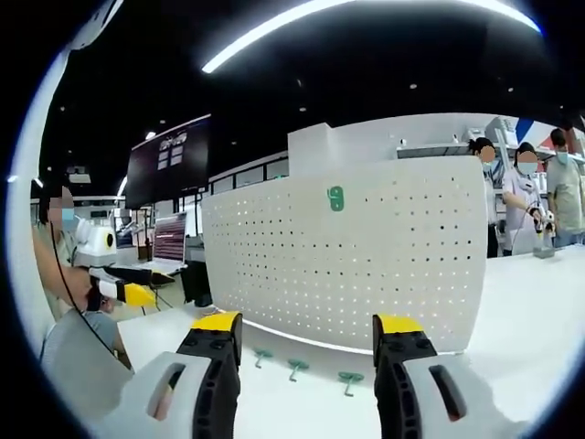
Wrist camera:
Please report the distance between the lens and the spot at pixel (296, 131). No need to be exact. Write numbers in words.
three thousand thirty-eight millimetres
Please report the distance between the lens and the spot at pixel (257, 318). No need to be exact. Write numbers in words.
four hundred sixty-two millimetres
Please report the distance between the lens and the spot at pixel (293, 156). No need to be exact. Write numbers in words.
three thousand sixty-nine millimetres
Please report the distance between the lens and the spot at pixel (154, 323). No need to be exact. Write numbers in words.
four hundred one millimetres
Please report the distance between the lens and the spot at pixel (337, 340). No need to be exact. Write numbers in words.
three hundred fifty-two millimetres
